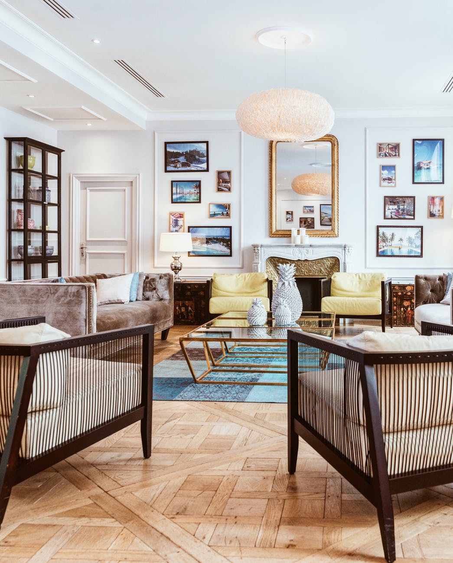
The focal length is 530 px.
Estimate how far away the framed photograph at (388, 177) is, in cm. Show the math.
Edges: (387, 164), (387, 187)
Real size ≈ 31.9 cm
Size in the image = 187 − 164 = 23 px
Distance from the camera = focal length × real size ÷ size in the image = 530 × 31.9 ÷ 23 = 735.1 cm
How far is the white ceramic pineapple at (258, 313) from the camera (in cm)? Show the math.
Edges: (257, 297), (257, 326)
Real size ≈ 24.6 cm
Size in the image = 326 − 297 = 29 px
Distance from the camera = focal length × real size ÷ size in the image = 530 × 24.6 ÷ 29 = 449.6 cm
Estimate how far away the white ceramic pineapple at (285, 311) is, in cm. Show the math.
Edges: (280, 298), (295, 326)
Real size ≈ 27.9 cm
Size in the image = √((295 − 280)² + (326 − 298)²) = 32 px
Distance from the camera = focal length × real size ÷ size in the image = 530 × 27.9 ÷ 32 = 462.1 cm
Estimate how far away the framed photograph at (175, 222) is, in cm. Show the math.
Edges: (176, 212), (176, 232)
Real size ≈ 30.2 cm
Size in the image = 232 − 212 = 20 px
Distance from the camera = focal length × real size ÷ size in the image = 530 × 30.2 ÷ 20 = 800.3 cm
